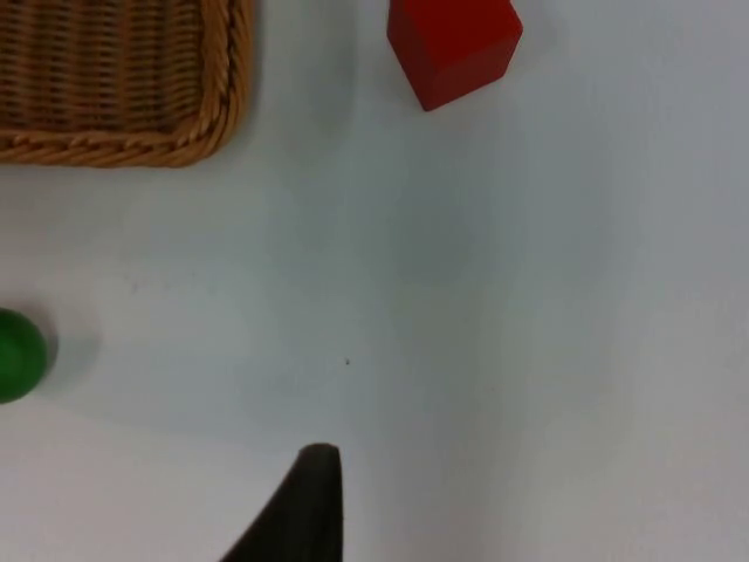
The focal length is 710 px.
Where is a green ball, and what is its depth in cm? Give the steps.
Position in the image: (20, 354)
Endpoints: (24, 316), (24, 396)
Size in pixels = 396 - 316 = 80 px
Real size ≈ 3.6 cm
Distance = focal length × real size / size in pixels = 710 × 3.6 / 80 = 31.9 cm
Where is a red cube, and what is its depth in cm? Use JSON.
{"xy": [453, 46], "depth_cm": 33.6}
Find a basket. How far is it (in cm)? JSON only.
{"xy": [129, 81], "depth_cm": 36.2}
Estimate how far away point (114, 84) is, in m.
0.362
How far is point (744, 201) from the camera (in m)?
0.375
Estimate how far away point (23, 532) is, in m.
0.331
